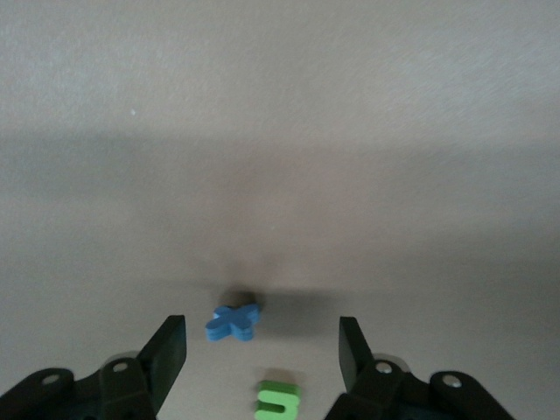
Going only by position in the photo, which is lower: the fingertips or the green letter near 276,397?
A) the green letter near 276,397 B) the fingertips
A) the green letter near 276,397
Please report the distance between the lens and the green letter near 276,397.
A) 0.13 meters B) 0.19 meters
B) 0.19 meters
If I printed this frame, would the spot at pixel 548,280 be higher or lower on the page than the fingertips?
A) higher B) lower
A) higher
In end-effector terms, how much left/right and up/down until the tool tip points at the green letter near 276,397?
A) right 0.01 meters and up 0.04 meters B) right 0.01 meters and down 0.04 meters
B) right 0.01 meters and down 0.04 meters
